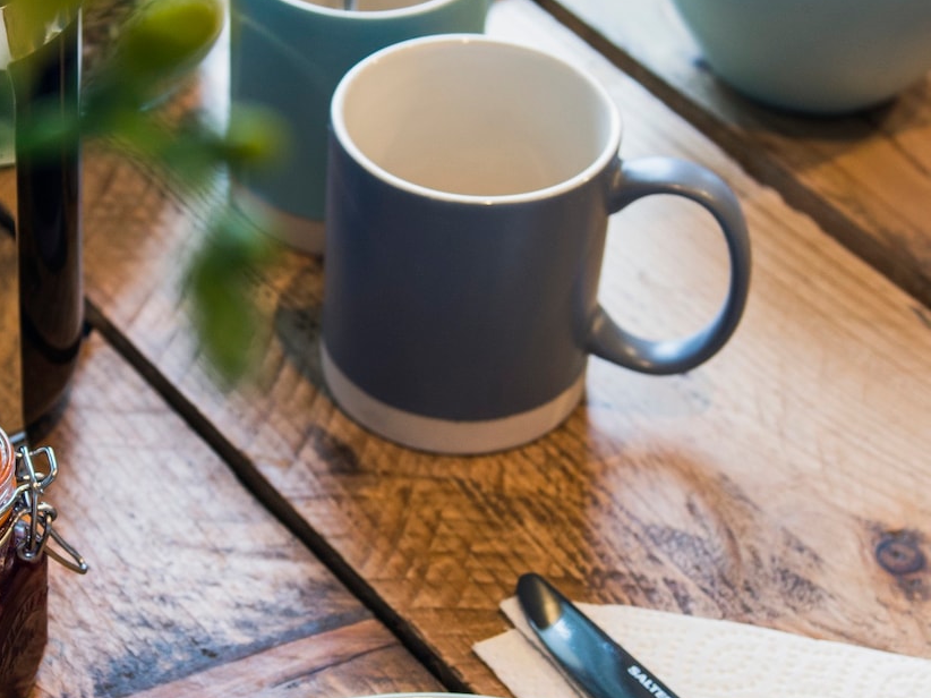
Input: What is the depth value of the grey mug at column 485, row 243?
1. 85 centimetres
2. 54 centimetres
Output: 1
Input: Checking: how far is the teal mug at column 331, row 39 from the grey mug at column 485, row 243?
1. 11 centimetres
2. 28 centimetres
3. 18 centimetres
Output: 1
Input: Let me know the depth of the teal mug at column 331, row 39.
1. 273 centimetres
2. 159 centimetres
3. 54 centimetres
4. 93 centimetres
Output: 4
